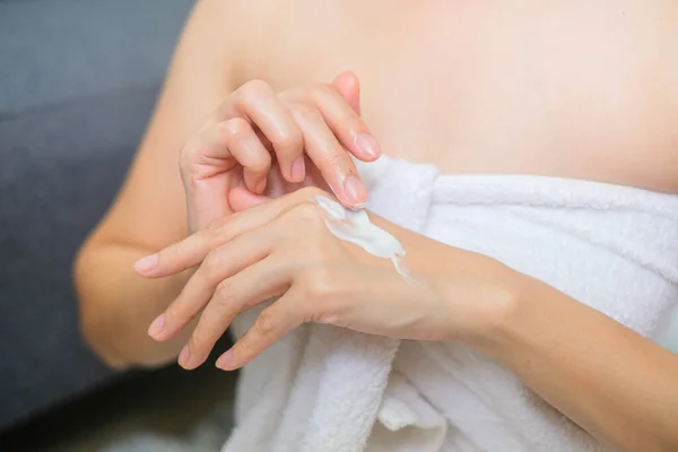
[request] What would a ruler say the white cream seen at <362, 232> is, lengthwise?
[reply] 5.5 centimetres.
